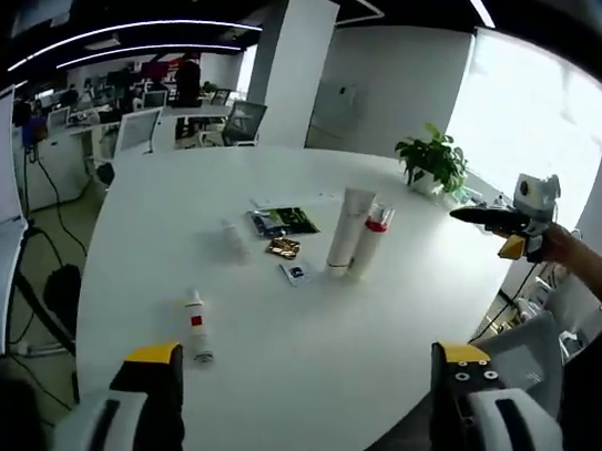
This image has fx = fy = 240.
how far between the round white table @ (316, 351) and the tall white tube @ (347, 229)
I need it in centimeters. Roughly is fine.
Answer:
I'd say 20 cm.
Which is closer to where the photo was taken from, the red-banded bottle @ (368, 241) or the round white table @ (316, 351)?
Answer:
That would be the round white table.
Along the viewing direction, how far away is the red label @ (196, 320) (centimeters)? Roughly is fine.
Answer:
It's roughly 28 cm from the lens.
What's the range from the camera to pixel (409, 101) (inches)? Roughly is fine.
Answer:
It's 94 in away.
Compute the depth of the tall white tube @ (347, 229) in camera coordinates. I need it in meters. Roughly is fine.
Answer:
Approximately 0.39 m.
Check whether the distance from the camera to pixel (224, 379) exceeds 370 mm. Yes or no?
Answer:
No.
